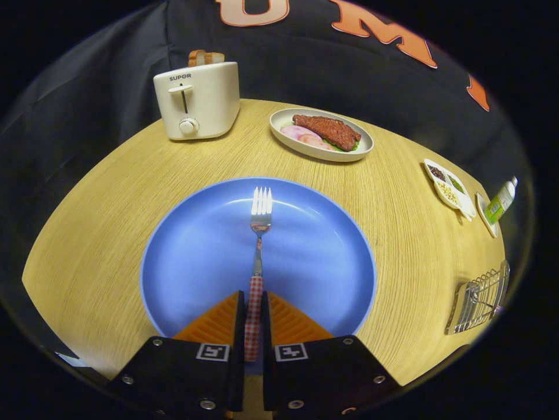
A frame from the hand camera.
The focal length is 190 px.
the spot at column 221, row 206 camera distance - 19.5 cm
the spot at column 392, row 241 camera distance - 20.5 cm
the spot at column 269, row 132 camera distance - 35.3 cm
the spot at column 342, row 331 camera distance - 11.7 cm
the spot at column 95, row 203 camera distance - 19.4 cm
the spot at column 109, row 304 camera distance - 11.2 cm
